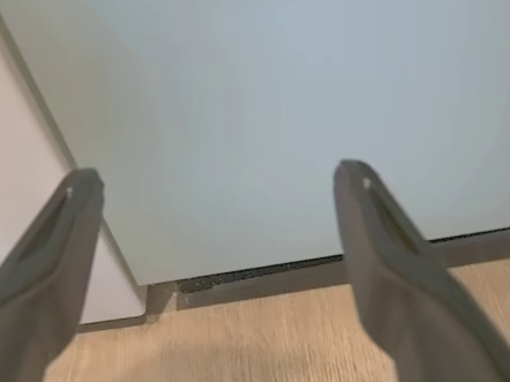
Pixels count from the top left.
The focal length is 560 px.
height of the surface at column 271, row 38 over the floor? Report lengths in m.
About 0.331 m
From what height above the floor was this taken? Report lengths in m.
About 0.526 m
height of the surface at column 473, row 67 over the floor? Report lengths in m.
About 0.278 m
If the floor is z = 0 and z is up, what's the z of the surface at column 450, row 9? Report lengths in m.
About 0.327 m
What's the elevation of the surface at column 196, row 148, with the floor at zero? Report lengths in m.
About 0.249 m
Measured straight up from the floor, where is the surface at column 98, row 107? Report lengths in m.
About 0.302 m
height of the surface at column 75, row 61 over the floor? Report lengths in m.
About 0.341 m
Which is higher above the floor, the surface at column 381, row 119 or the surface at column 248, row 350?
The surface at column 381, row 119
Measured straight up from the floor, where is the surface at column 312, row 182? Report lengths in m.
About 0.189 m
